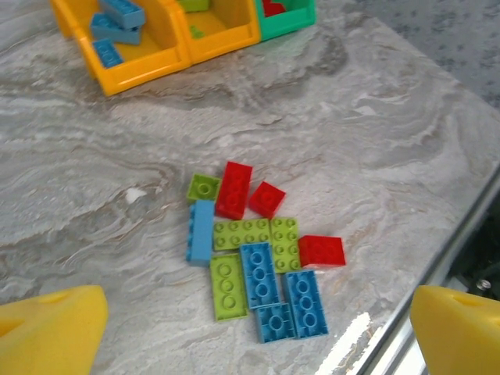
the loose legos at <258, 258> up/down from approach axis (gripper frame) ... down by 134 mm
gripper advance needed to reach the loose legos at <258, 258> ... 190 mm
